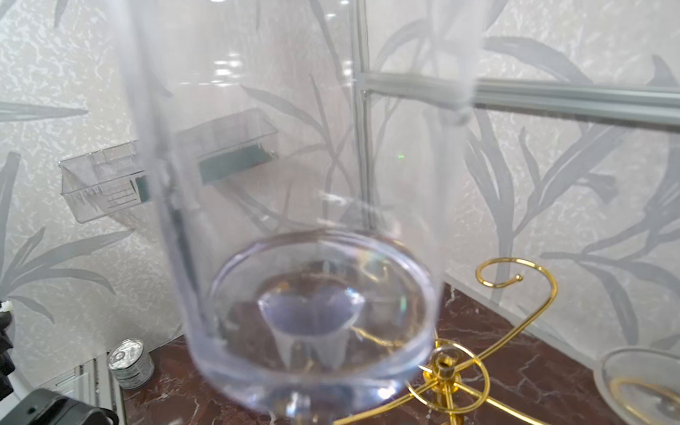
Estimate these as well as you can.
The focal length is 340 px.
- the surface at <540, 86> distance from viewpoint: 55.5 cm
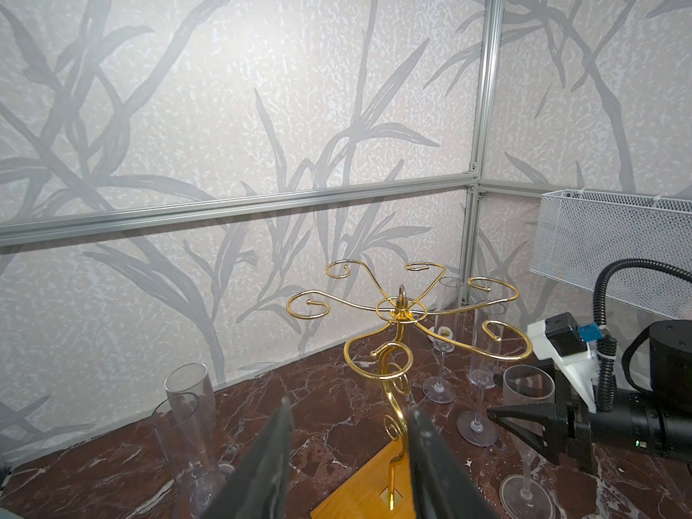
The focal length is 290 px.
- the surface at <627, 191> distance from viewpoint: 61.4 cm
